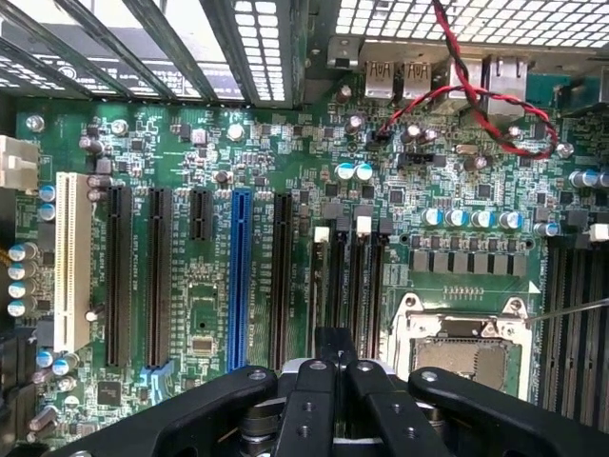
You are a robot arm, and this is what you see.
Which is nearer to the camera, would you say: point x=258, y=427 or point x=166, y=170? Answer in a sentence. From the camera's viewpoint, the closer of point x=258, y=427 and point x=166, y=170 is point x=258, y=427.
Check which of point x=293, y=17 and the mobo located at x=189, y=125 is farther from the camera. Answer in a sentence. Between point x=293, y=17 and the mobo located at x=189, y=125, the more distant from the lens is the mobo located at x=189, y=125.
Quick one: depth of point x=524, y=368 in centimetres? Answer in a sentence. The z-distance from the camera to point x=524, y=368 is 19.7 centimetres.
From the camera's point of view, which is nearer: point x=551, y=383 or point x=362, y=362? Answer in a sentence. Between point x=551, y=383 and point x=362, y=362, the one that comes first in depth is point x=362, y=362.
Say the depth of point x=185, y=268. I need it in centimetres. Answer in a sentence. Looking through the camera, point x=185, y=268 is about 19.2 centimetres away.
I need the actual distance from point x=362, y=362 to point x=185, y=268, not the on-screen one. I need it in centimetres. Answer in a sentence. The straight-line distance between point x=362, y=362 and point x=185, y=268 is 11.0 centimetres.
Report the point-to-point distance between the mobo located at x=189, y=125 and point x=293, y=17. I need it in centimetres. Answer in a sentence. The distance separating the mobo located at x=189, y=125 and point x=293, y=17 is roughly 10.1 centimetres.
